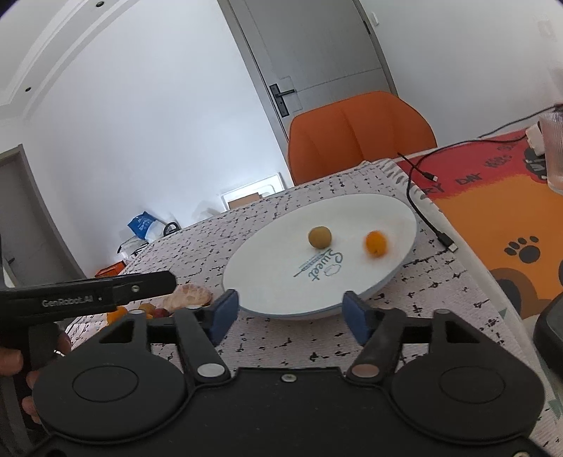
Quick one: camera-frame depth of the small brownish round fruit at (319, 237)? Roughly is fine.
Roughly 30 cm.

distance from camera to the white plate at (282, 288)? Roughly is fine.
Roughly 27 cm.

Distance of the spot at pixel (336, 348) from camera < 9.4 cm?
No.

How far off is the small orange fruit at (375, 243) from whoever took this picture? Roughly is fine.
Roughly 24 cm.

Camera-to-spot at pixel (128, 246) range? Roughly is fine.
Roughly 190 cm.

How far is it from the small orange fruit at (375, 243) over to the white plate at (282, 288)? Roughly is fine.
Roughly 11 cm.

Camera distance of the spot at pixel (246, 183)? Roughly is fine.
Roughly 186 cm.

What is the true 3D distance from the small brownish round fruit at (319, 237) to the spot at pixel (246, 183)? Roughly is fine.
Roughly 163 cm.

